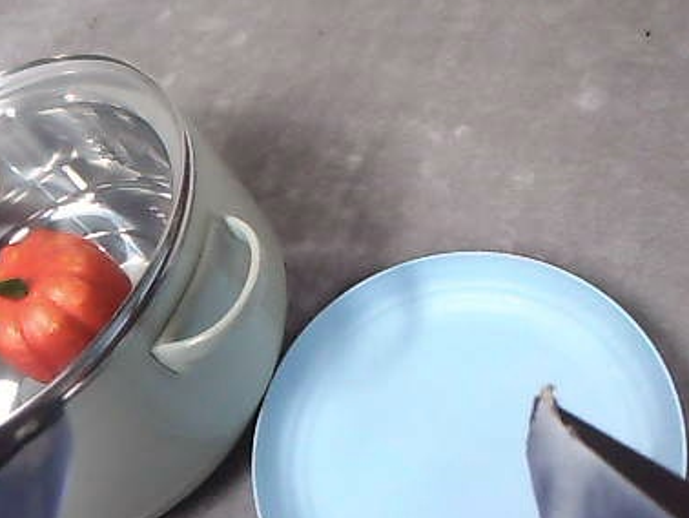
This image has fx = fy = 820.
Give me the direct distance from the spot at (662, 17) to the spot at (219, 148). I need it in cm. 29.5 cm
Check whether the spot at (31, 424) lies at a greater depth than the spot at (128, 382). Answer yes or no. no
how far the spot at (128, 382) from the spot at (624, 99)
I need it in cm. 32.2 cm
